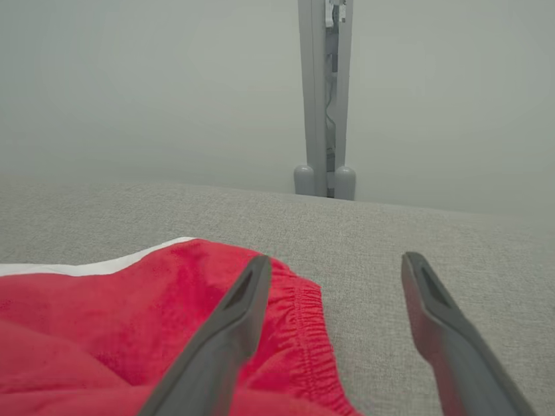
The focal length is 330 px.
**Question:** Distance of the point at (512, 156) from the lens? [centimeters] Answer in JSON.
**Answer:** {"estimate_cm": 48.3}

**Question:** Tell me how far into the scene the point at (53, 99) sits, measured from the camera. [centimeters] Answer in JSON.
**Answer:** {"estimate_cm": 68.4}

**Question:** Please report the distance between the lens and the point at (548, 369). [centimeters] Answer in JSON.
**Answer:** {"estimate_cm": 15.5}

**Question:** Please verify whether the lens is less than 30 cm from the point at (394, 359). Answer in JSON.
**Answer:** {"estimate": true}

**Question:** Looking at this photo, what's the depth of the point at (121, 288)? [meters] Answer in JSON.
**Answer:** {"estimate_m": 0.217}

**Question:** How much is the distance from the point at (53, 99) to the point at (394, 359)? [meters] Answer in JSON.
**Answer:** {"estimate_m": 0.753}

